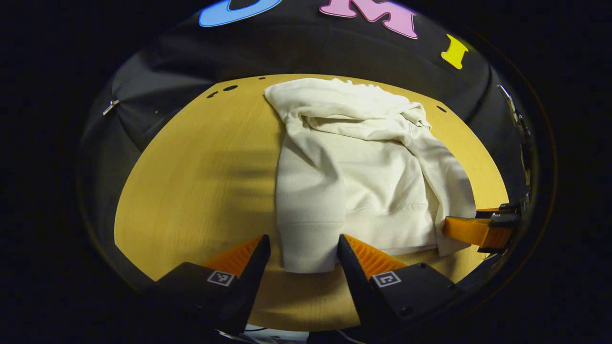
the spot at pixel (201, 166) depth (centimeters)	20
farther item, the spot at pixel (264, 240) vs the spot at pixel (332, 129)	spot at pixel (332, 129)
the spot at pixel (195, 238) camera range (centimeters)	14
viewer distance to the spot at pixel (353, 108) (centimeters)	22
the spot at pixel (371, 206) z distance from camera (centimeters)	15
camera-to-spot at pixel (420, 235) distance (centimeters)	13
